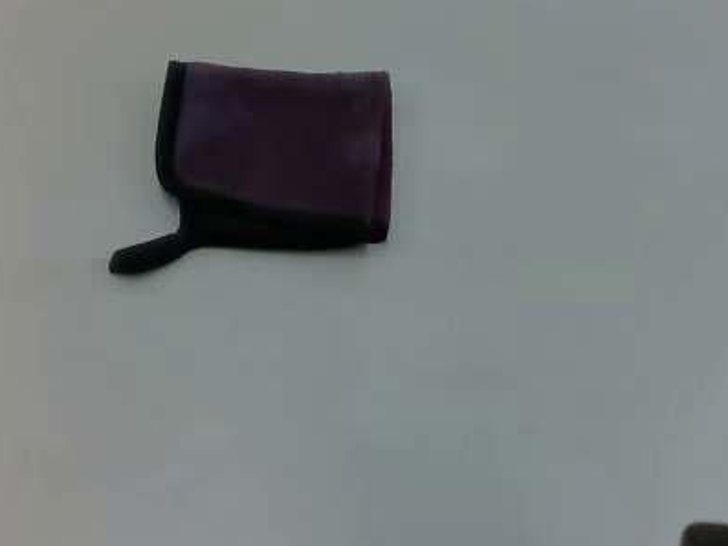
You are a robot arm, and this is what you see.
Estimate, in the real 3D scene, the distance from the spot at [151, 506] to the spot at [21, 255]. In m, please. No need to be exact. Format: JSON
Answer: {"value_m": 0.15}
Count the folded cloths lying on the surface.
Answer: One
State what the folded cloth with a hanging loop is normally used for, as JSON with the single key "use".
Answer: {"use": "wiping or drying things"}
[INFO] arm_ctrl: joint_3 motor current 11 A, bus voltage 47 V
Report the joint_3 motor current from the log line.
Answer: The joint_3 motor current is 11 A.
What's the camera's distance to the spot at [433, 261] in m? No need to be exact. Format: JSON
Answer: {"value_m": 0.56}
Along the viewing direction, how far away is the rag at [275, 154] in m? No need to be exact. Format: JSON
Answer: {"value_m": 0.58}
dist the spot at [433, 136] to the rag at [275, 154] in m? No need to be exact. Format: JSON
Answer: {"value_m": 0.09}
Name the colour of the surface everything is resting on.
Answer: Light grey
